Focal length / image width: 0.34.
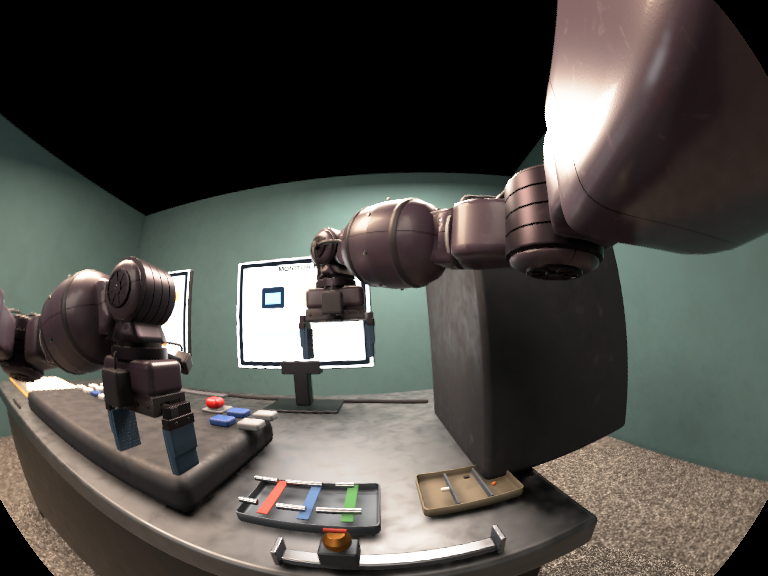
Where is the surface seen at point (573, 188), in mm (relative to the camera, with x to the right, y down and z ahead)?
(91, -48, 97)

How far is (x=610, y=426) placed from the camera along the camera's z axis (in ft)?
1.311

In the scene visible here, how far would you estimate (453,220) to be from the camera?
0.910ft

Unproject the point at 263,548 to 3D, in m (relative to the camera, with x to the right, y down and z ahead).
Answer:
(-0.172, 0.371, 0.215)

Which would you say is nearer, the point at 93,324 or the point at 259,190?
the point at 93,324

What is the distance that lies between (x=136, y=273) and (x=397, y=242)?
0.287 m

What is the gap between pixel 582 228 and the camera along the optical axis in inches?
4.34

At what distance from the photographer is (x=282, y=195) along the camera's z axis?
9.395ft

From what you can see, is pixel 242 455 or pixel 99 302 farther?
pixel 242 455

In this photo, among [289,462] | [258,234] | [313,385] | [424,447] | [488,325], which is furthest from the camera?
[258,234]

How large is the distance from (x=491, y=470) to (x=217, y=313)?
3.049 m

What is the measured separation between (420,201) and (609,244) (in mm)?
232

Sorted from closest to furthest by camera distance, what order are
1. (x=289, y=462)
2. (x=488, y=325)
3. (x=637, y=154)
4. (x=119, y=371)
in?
(x=637, y=154), (x=119, y=371), (x=488, y=325), (x=289, y=462)

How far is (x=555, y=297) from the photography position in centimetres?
45.4

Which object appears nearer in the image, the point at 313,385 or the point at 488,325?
the point at 488,325

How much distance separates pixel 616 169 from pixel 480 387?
1.501 feet

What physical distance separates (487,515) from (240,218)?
3.382 meters

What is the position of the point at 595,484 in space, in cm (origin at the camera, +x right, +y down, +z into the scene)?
(128.6, 119.5, 91.0)

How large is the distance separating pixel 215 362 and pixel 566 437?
3151mm

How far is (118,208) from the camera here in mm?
2218

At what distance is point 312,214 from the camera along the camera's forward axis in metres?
2.819

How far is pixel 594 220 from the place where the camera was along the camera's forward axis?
0.097m

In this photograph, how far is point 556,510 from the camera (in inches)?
9.55
